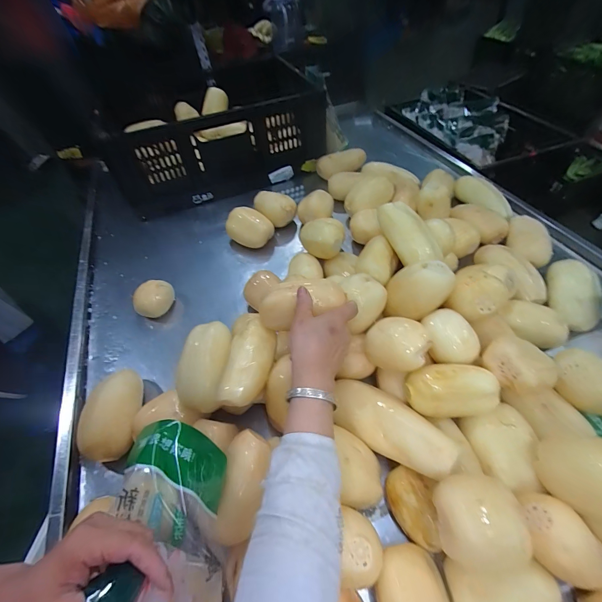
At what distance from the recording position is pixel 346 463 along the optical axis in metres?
0.354

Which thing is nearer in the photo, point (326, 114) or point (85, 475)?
point (85, 475)

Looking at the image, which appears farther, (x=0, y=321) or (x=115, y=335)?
(x=0, y=321)

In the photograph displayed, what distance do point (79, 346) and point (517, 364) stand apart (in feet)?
2.437

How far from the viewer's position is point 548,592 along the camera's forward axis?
11.91 inches

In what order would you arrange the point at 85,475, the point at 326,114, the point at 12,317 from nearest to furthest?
the point at 85,475, the point at 326,114, the point at 12,317

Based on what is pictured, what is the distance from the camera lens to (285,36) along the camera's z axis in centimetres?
109.2

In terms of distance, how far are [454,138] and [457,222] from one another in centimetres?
50.7

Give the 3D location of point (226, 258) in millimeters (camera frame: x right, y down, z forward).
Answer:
(-188, -107, 744)

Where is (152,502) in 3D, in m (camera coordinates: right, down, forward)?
(-0.170, 0.230, 0.340)

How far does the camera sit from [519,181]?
0.993 m

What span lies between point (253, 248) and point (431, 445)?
0.574m

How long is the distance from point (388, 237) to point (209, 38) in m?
1.136

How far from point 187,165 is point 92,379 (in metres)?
0.578

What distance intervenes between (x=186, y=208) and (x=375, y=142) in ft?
2.296

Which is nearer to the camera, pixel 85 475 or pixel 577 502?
pixel 577 502

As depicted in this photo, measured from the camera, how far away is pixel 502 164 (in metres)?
0.937

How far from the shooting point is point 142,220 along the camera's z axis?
83.6cm

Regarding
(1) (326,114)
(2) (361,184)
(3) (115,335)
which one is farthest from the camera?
(1) (326,114)

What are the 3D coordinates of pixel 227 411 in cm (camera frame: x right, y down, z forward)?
(-11.5, 17.4, 46.9)

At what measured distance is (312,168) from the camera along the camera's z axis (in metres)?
0.942

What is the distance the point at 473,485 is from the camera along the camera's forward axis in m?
0.319

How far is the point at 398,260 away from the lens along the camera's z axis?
1.868 feet
